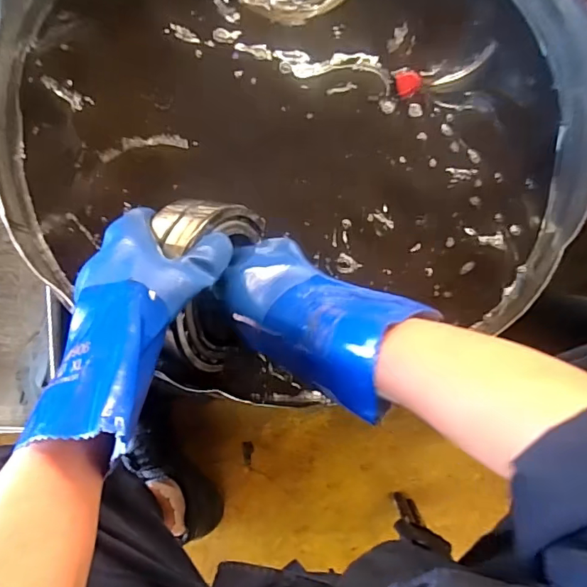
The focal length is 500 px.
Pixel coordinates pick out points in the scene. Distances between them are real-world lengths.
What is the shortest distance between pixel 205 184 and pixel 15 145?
197 millimetres

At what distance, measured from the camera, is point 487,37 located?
22.20 inches

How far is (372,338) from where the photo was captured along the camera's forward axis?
1.176ft

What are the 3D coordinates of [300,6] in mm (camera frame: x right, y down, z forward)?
(7, -305, 544)

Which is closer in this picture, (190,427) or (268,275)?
(268,275)

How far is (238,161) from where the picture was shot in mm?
520

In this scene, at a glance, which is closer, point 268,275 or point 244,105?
point 268,275

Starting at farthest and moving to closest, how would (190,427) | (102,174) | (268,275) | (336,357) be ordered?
(190,427), (102,174), (268,275), (336,357)

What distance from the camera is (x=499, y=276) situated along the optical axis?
52.0 cm

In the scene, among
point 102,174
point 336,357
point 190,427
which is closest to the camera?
point 336,357

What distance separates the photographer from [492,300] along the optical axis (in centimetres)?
51.9

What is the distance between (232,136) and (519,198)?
30.5cm

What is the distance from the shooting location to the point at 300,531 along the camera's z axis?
2.557 ft

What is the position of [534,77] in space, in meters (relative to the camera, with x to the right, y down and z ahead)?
(0.256, -0.231, 0.561)

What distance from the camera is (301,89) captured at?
1.718 ft

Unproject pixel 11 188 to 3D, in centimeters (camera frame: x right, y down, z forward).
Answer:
(-27.1, -10.0, 46.6)

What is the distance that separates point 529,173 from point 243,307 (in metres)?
0.342

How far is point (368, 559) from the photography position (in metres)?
0.425

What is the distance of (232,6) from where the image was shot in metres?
0.540

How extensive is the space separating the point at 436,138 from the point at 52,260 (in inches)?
16.41

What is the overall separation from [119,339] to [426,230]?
334 mm

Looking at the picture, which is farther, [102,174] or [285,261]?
[102,174]

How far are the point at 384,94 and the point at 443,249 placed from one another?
0.173 meters
